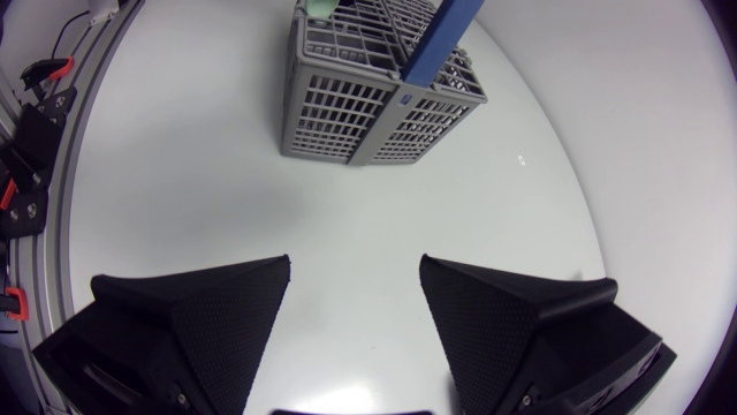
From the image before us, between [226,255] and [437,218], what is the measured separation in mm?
206

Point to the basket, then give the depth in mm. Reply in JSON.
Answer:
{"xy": [369, 110], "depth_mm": 181}

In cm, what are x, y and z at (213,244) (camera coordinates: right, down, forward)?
(-11.5, 4.0, 18.3)

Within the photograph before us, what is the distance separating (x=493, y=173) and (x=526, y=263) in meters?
0.135

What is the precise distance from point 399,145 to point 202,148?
0.183 metres

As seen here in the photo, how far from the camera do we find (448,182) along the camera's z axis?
0.293 meters

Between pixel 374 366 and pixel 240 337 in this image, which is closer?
pixel 240 337

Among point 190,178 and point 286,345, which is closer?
point 286,345

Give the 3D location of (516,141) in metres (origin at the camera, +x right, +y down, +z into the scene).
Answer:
(0.282, -0.094, 0.399)

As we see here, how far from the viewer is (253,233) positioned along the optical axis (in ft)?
0.652

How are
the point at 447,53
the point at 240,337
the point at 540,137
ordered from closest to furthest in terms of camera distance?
the point at 240,337
the point at 447,53
the point at 540,137

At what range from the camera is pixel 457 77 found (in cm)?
17.5

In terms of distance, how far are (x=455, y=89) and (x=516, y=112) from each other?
0.393 meters

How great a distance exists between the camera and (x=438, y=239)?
0.846ft

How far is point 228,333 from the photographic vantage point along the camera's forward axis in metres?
0.056

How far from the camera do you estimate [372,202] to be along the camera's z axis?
24.8 cm

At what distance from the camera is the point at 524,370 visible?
0.135ft

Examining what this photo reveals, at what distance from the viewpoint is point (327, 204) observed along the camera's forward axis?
0.758 ft
